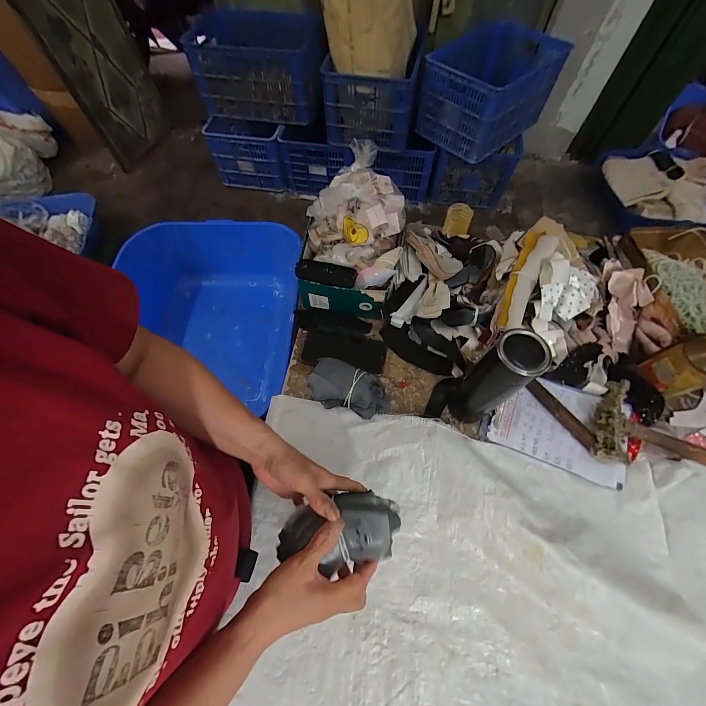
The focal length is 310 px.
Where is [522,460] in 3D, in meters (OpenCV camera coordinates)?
(0.290, 0.184, 0.533)

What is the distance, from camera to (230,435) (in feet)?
1.14

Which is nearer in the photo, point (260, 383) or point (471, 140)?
point (260, 383)

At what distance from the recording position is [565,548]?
439 millimetres

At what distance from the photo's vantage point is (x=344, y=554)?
333mm

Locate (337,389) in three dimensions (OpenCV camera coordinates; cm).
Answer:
(-2.7, 6.2, 53.0)

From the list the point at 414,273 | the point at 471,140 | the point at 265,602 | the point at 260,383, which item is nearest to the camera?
the point at 265,602

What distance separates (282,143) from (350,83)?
432 millimetres

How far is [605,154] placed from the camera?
6.319 feet

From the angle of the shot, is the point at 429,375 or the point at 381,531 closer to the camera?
the point at 381,531

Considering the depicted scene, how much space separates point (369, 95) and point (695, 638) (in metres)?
1.84

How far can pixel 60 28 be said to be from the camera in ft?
4.67

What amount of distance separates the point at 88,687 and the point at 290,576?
15.9 cm

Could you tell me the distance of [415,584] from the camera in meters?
0.45

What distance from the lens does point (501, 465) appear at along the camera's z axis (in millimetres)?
525

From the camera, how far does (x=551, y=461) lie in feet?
1.71

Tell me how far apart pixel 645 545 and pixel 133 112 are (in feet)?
8.60

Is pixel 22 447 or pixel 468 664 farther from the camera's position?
pixel 468 664

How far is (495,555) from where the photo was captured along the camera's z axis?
1.506 ft

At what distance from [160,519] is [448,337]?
53.8 centimetres

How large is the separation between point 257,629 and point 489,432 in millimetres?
438

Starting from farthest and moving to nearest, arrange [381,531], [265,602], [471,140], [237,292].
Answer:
[471,140] > [237,292] > [381,531] > [265,602]

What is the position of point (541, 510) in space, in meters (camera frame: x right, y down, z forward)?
(0.291, 0.244, 0.483)
